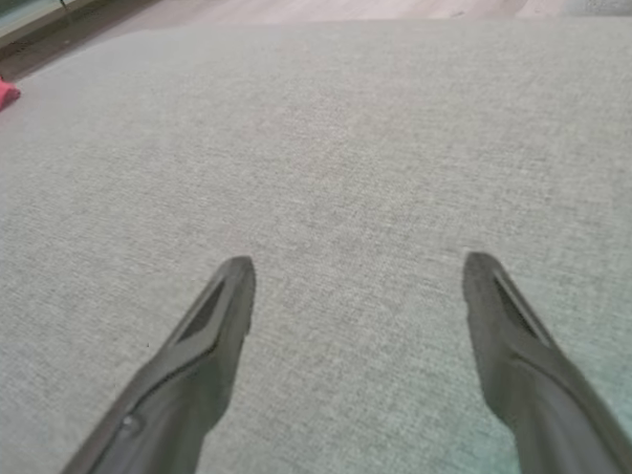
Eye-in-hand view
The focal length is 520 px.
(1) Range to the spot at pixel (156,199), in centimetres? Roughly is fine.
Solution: Roughly 22 centimetres from the viewpoint.
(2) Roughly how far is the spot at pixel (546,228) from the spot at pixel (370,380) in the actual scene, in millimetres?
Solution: 68 millimetres or so.
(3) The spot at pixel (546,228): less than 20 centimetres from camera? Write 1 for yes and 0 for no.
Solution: 1
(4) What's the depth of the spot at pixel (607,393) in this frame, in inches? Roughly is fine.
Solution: Estimated at 4 inches.
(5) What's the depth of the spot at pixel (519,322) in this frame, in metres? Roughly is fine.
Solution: The depth is 0.08 metres.
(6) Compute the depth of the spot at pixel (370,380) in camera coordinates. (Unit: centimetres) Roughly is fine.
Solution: About 13 centimetres from the camera.
